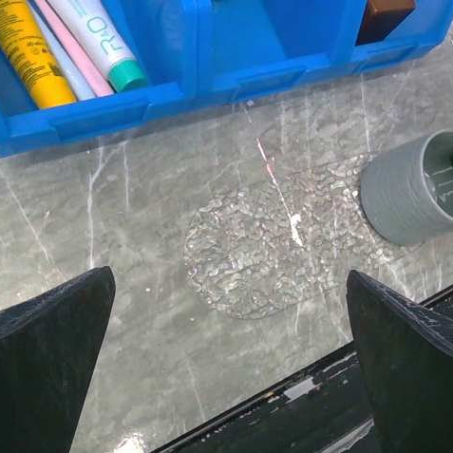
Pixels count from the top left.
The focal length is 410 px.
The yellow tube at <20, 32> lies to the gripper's left.
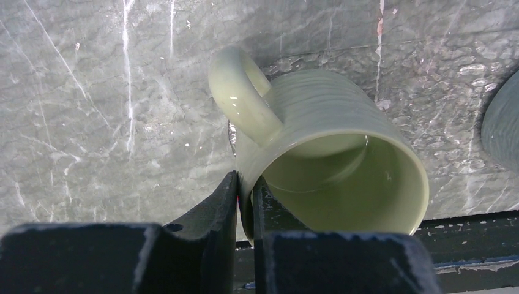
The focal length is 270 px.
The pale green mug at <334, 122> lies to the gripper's right.
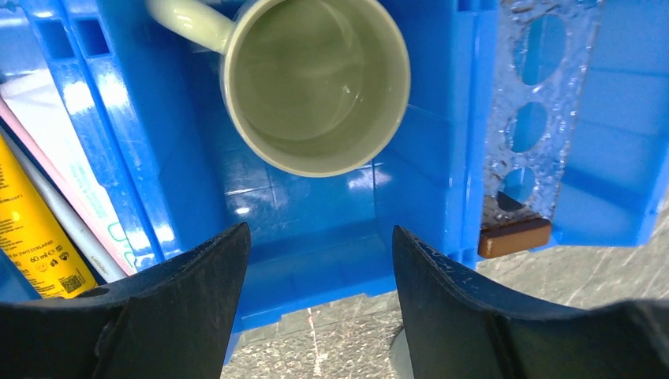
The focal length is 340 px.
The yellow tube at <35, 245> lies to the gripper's left.
